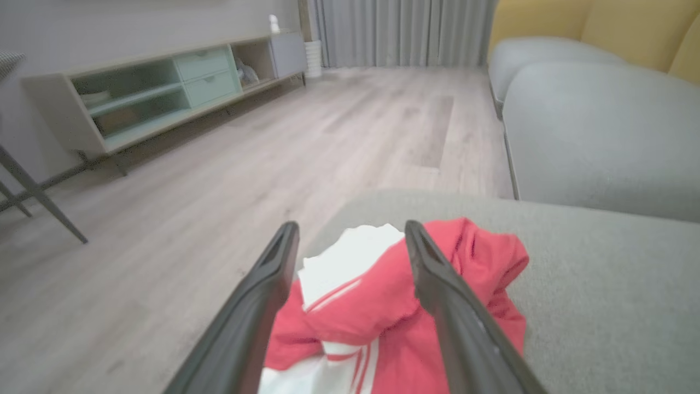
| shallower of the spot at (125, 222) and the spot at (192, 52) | the spot at (125, 222) |
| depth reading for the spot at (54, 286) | 77 cm |
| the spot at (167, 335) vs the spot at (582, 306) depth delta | 41 cm |
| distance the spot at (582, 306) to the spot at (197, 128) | 218 cm |
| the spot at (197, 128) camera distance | 186 cm |
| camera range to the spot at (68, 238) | 96 cm |
